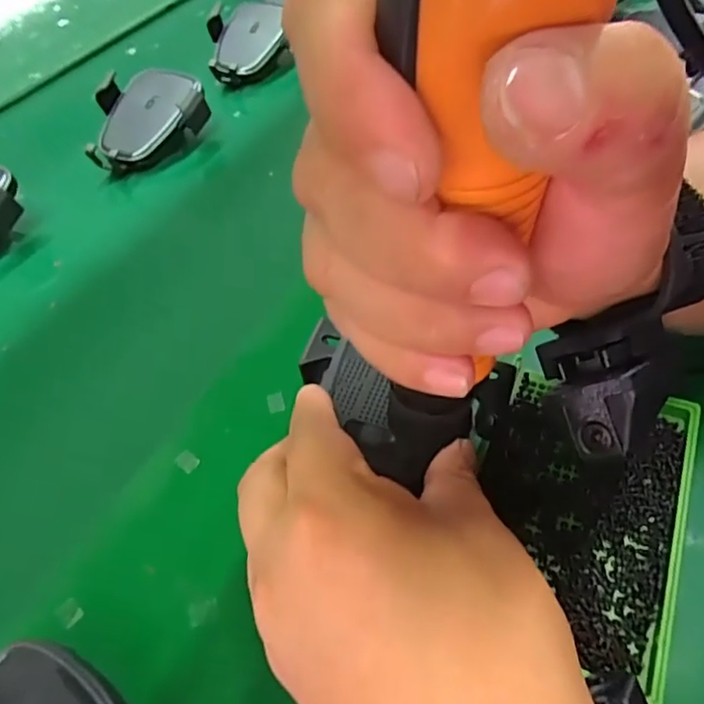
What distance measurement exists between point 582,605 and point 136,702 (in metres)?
0.18

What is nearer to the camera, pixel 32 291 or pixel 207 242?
pixel 32 291

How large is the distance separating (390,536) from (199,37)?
66.1 cm

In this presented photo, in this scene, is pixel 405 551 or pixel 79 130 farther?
pixel 79 130

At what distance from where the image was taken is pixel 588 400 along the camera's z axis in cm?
19.4

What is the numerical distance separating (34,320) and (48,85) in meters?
0.28

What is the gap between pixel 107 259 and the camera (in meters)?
0.51

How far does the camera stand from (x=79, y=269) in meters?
0.50

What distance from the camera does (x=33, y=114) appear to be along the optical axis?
23.22 inches

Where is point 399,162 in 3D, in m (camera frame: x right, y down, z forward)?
(0.009, -0.034, 0.105)

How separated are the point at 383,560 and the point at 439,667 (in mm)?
28

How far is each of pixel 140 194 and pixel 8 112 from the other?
0.684 ft

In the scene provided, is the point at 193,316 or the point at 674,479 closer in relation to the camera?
the point at 674,479

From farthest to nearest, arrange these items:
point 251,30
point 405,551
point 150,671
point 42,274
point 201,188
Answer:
point 251,30, point 201,188, point 42,274, point 150,671, point 405,551

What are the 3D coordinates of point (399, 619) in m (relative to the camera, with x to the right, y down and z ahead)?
(0.012, 0.067, 0.149)

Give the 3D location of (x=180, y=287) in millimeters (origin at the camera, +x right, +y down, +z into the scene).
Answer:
(-158, -60, 546)

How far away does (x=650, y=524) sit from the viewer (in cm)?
24.8

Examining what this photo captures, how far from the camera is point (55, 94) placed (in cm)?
59.9

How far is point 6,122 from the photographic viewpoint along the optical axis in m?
0.58

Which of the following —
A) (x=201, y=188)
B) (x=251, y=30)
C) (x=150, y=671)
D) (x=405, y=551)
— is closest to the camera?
(x=405, y=551)

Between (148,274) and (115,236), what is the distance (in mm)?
42

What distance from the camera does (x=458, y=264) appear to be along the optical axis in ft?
0.39

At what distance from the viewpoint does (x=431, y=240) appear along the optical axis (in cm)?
11.6
